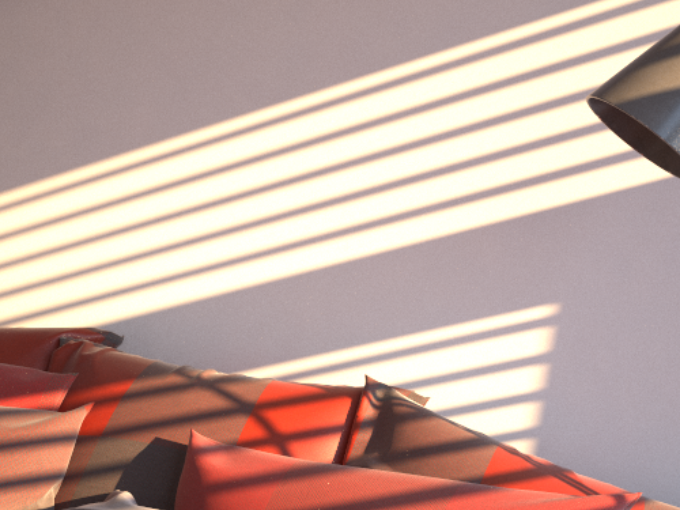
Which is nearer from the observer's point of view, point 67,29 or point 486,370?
point 486,370

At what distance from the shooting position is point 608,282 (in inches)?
88.6

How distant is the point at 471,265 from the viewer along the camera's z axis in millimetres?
2346

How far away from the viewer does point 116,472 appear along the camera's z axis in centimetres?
208

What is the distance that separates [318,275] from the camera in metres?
2.46

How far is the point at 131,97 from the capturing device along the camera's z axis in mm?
2663

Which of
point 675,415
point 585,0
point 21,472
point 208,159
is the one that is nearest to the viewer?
point 21,472

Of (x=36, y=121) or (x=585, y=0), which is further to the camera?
(x=36, y=121)

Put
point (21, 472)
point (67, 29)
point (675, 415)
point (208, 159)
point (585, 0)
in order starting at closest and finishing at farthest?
point (21, 472) → point (675, 415) → point (585, 0) → point (208, 159) → point (67, 29)

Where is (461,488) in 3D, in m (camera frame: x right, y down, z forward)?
(0.18, 0.35, 1.77)

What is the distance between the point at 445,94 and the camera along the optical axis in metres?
2.40

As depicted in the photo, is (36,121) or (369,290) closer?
(369,290)

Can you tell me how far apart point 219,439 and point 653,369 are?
79 cm

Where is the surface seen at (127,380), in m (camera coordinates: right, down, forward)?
(-0.40, 0.24, 2.25)

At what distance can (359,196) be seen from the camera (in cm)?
244

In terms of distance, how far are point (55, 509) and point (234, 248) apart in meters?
0.71

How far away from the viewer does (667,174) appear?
2233 millimetres

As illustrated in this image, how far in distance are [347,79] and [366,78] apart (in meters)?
0.04

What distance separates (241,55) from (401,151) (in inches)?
16.7

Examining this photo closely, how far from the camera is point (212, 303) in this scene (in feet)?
8.33

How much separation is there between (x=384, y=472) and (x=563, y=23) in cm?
97

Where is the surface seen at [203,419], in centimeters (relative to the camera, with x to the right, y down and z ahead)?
(-25, 30, 214)

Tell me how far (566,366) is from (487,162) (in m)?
0.42
